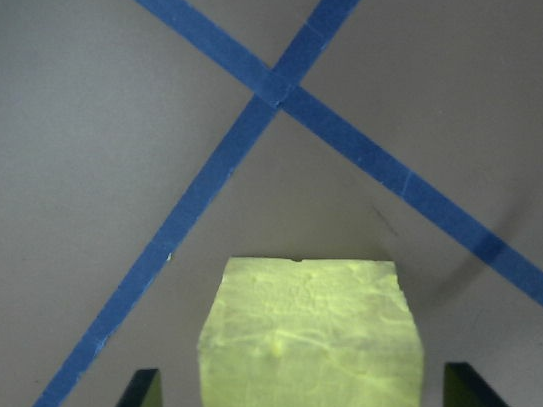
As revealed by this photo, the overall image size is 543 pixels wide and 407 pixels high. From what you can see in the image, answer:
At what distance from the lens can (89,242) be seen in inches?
7.21

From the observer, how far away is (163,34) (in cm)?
15.7

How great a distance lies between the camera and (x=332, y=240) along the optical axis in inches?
6.75

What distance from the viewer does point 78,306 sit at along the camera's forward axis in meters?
0.192

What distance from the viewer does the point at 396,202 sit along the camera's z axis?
165 mm

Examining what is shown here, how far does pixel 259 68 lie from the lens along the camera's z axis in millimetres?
156

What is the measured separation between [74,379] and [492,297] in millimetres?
177

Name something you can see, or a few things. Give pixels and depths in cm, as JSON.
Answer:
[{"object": "yellow block", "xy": [307, 348], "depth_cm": 11.9}]

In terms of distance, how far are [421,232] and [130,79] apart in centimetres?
11.7

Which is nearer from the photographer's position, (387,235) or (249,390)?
(249,390)

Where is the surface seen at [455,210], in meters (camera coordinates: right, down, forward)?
(0.065, 0.002, 0.163)

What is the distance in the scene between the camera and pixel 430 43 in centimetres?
14.8

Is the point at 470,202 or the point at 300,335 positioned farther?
the point at 470,202

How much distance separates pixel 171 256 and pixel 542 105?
14.1cm

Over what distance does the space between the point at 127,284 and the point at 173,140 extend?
0.063m

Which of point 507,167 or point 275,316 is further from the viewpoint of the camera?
point 507,167

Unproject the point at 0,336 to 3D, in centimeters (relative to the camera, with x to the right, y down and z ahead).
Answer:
(-11.9, 5.9, 20.1)

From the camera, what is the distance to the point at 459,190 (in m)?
0.161
